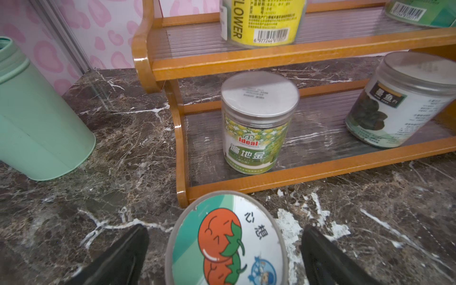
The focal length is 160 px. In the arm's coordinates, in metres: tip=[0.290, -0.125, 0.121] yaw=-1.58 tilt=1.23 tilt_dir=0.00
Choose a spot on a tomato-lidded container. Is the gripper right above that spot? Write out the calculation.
Tomato-lidded container: at (227, 247)
Spot straight below the gripper: (223, 243)
Gap right in the picture ≈ 0.002 m
Gap up in the picture ≈ -0.002 m
Picture right, in the arm's axes = (cos(yaw), sin(yaw)) = (cos(-1.58), sin(-1.58)) = (-0.009, -1.000)
Picture up, in the arm's axes = (-sin(yaw), cos(yaw)) = (1.000, -0.009)
Move = gap right × picture right + gap up × picture up = 0.002 × (-0.009, -1.000) + (-0.002) × (1.000, -0.009) = (-0.002, -0.002) m
Goal = tip + move = (0.290, -0.125) + (-0.002, -0.002) = (0.288, -0.127) m
Length of the move = √((-0.002)² + (-0.002)²) = 0.003 m
Lined up (within 0.02 m)? 0.003 < 0.02, so yes
